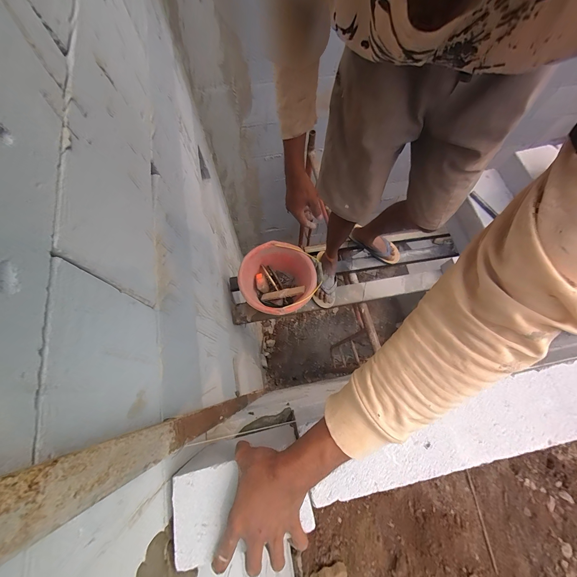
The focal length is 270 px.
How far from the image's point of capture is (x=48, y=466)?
6.19 inches

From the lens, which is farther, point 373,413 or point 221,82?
point 221,82

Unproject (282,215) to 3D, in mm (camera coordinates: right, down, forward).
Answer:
(-58, -658, 2419)

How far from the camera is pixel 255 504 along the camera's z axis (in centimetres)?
29.3

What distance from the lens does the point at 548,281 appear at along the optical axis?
169mm

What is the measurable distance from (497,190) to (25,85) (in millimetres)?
1607

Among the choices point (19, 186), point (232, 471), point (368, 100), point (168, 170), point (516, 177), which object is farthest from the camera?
point (516, 177)

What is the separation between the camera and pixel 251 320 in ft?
3.97

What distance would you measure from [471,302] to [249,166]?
170.2cm

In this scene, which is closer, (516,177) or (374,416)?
(374,416)

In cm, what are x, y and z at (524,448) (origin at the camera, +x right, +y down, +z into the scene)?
(32.6, 22.1, 37.0)

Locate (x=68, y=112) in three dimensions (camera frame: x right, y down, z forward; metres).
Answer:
(-0.239, -0.191, 0.291)

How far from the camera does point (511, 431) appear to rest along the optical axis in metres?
0.38

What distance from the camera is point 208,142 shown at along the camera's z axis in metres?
1.48

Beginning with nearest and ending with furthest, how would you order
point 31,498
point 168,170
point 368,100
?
point 31,498 → point 368,100 → point 168,170

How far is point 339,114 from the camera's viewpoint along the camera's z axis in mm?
619

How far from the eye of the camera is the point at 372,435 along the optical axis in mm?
246

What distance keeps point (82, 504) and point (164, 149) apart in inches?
25.88

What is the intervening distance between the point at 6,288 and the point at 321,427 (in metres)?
0.29

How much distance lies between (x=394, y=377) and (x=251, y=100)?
4.866ft

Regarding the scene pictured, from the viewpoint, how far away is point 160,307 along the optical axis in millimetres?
442

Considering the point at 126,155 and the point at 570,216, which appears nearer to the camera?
the point at 570,216

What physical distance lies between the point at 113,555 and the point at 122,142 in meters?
0.50
